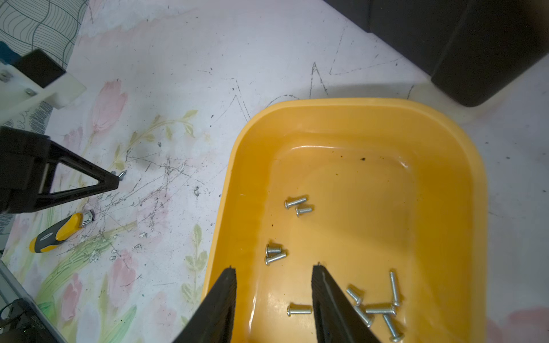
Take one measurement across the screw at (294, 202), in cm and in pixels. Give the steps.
Physical size ≈ 2.3 cm
Opposite edges: (284, 205), (306, 200)
Apparent size = √((306 - 284)² + (205 - 200)²) = 23 px
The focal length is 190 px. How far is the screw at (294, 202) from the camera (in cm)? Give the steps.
Distance = focal length × physical size / apparent size = 190 × 2.3 / 23 = 19.0 cm
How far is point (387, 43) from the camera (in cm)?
19.0
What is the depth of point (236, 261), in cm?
18.1
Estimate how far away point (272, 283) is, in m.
0.195
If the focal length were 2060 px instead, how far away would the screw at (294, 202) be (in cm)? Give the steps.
Distance = focal length × physical size / apparent size = 2060 × 2.3 / 23 = 206.0 cm
